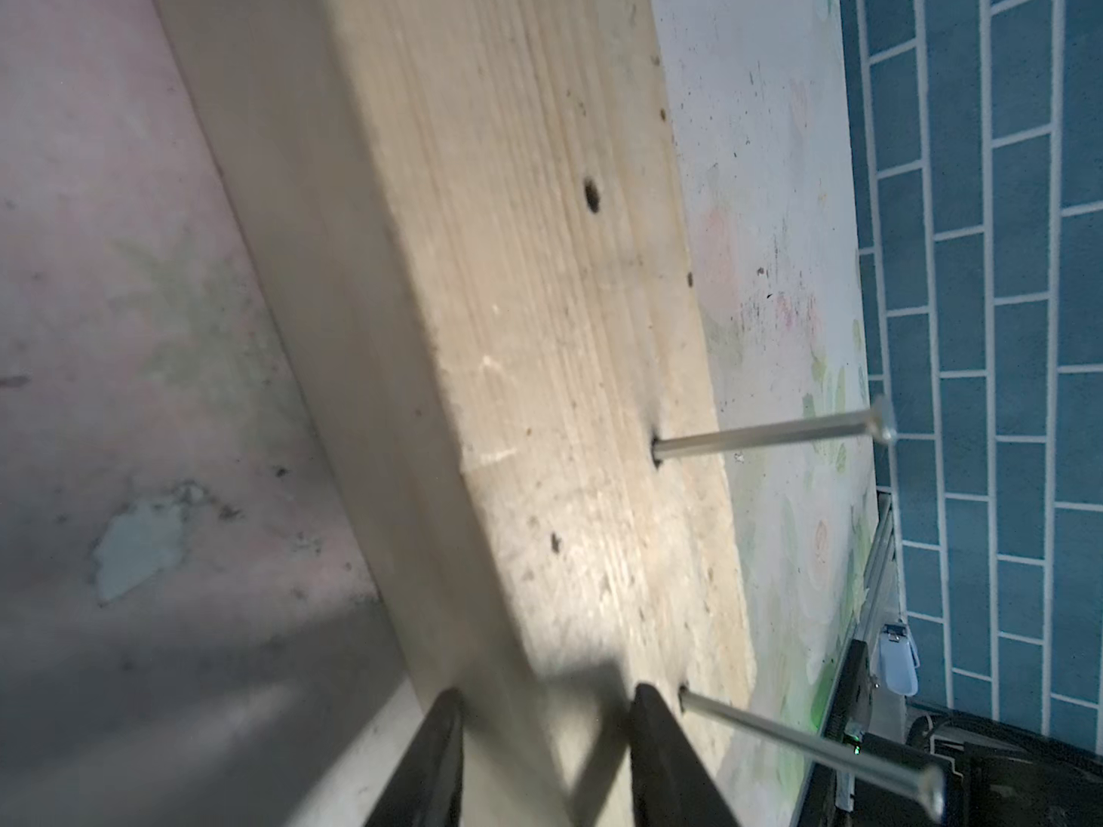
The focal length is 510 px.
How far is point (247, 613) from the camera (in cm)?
8.3
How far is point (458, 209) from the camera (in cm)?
6.9
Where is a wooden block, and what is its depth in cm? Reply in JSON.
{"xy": [423, 74], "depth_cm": 6.6}
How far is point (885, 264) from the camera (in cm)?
50.2
